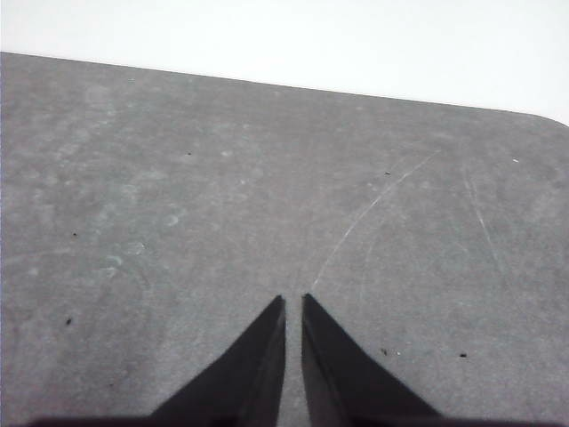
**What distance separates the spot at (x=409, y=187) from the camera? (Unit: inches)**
Approx. 17.6 in.

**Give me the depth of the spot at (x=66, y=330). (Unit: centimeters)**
Approx. 24.0 cm.

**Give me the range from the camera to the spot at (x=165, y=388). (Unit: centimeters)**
Approx. 21.9 cm.

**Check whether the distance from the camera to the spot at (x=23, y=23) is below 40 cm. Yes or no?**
No.

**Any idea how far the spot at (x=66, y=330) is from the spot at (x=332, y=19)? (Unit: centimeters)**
Approx. 57.4 cm.

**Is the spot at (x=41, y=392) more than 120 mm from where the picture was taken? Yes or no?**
Yes.

